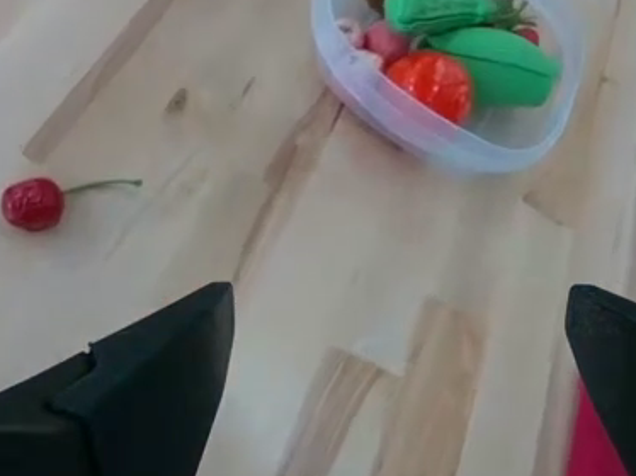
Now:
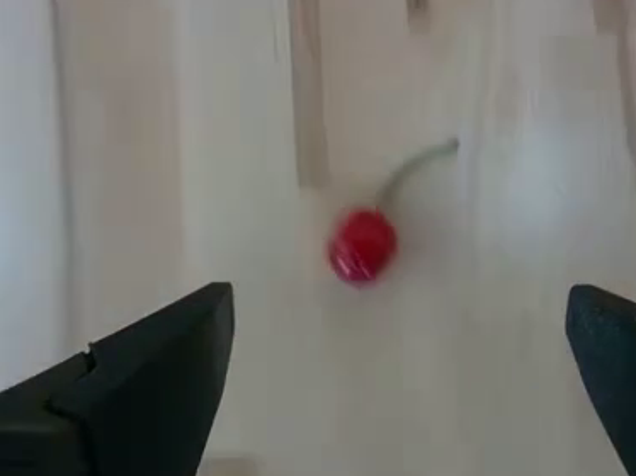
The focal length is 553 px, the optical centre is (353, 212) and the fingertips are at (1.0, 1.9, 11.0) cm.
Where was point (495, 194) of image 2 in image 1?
[147, 229]
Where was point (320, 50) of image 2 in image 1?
[98, 92]
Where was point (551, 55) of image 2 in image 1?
[231, 175]
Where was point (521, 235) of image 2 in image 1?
[146, 260]
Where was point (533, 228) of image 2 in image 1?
[156, 261]
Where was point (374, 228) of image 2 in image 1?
[51, 196]
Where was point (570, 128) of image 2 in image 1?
[216, 219]
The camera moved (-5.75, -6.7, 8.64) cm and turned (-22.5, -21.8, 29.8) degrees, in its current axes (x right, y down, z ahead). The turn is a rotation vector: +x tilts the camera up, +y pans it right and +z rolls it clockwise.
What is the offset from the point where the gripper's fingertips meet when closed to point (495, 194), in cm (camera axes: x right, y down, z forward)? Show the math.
In image 1: (147, 229)
Lens distortion: small
With the camera's turn undone = (147, 229) rotated by (22.5, 21.8, -29.8) degrees = (335, 63)
Parallax in x = 335 - 495 = -160 px
Pixels from centre = 335 - 353 = -18 px
Depth = (focal length * move right - pixels from centre * move ahead) / parallax = (553 * (-5.75) - (-18) * 8.64) / (-160) = (-3179.75 - (-155.52)) / (-160) = -3024.23 / (-160) = 18.9 cm
Right of the camera = (x - centre x) * depth / focal length = (495 - 353) * 18.9 / 553 = 4.9 cm
Down from the camera = (y - centre y) * depth / focal length = (194 - 212) * 18.9 / 553 = -0.6 cm
Offset = (right, down, depth) - fingertips = (4.9, -0.6, 18.9) - (1.0, 1.9, 11.0) = (3.9, -2.5, 7.9) cm
Would closing now pinch that exact spot? no
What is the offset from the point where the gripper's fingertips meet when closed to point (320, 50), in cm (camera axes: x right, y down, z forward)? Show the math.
In image 1: (98, 92)
Lens distortion: small
With the camera's turn undone = (98, 92) rotated by (22.5, 21.8, -29.8) degrees = (221, -30)
Parallax in x = 221 - 320 = -99 px
Pixels from centre = 221 - 353 = -132 px
Depth = (focal length * move right - pixels from centre * move ahead) / parallax = (553 * (-5.75) - (-132) * 8.64) / (-99) = (-3179.75 - (-1140.48)) / (-99) = -2039.27 / (-99) = 20.6 cm
Right of the camera = (x - centre x) * depth / focal length = (320 - 353) * 20.6 / 553 = -1.2 cm
Down from the camera = (y - centre y) * depth / focal length = (50 - 212) * 20.6 / 553 = -6.0 cm
Offset = (right, down, depth) - fingertips = (-1.2, -6.0, 20.6) - (1.0, 1.9, 11.0) = (-2.2, -7.9, 9.6) cm
Would closing now pinch that exact spot? no
